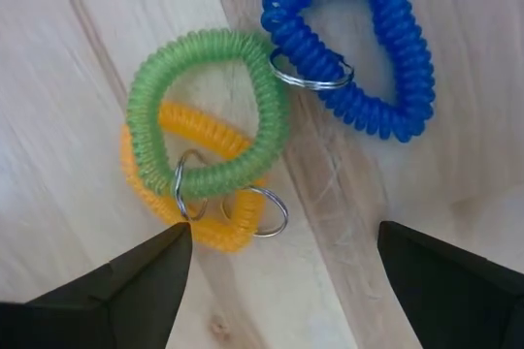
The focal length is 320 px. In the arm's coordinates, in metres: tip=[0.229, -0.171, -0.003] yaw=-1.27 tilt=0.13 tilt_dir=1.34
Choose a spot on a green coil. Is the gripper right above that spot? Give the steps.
Green coil: at (207, 111)
Where the gripper would land: (282, 232)
Error right in the picture ≈ -0.025 m
Error up in the picture ≈ 0.041 m
Picture right, in the arm's axes = (cos(yaw), sin(yaw)) = (cos(-1.27), sin(-1.27)) = (0.296, -0.955)
Picture up, in the arm's axes = (-sin(yaw), cos(yaw)) = (0.955, 0.296)
Move = error right × picture right + error up × picture up = -0.025 × (0.296, -0.955) + 0.041 × (0.955, 0.296) = (0.032, 0.036) m
Target = tip + move = (0.229, -0.171) + (0.032, 0.036) = (0.261, -0.135) m
Distance to move = √(0.032² + 0.036²) = 0.048 m
Lined up (within 0.02 m)? 0.048 ≥ 0.02, so no
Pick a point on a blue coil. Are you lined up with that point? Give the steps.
Blue coil: at (366, 67)
Where the gripper would land: (282, 232)
Error right in the picture ≈ 0.022 m
Error up in the picture ≈ 0.054 m
Picture right, in the arm's axes = (cos(yaw), sin(yaw)) = (cos(-1.27), sin(-1.27)) = (0.296, -0.955)
Picture up, in the arm's axes = (-sin(yaw), cos(yaw)) = (0.955, 0.296)
Move = error right × picture right + error up × picture up = 0.022 × (0.296, -0.955) + 0.054 × (0.955, 0.296) = (0.058, -0.005) m
Target = tip + move = (0.229, -0.171) + (0.058, -0.005) = (0.287, -0.176) m
Distance to move = √(0.058² + (-0.005)²) = 0.058 m
Lined up (within 0.02 m)? 0.058 ≥ 0.02, so no
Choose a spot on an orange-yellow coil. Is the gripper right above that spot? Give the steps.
Orange-yellow coil: at (154, 202)
Where the gripper would land: (282, 232)
Error right in the picture ≈ -0.042 m
Error up in the picture ≈ 0.012 m
Picture right, in the arm's axes = (cos(yaw), sin(yaw)) = (cos(-1.27), sin(-1.27)) = (0.296, -0.955)
Picture up, in the arm's axes = (-sin(yaw), cos(yaw)) = (0.955, 0.296)
Move = error right × picture right + error up × picture up = -0.042 × (0.296, -0.955) + 0.012 × (0.955, 0.296) = (-0.001, 0.044) m
Target = tip + move = (0.229, -0.171) + (-0.001, 0.044) = (0.228, -0.127) m
Distance to move = √((-0.001)² + 0.044²) = 0.044 m
Lined up (within 0.02 m)? 0.044 ≥ 0.02, so no
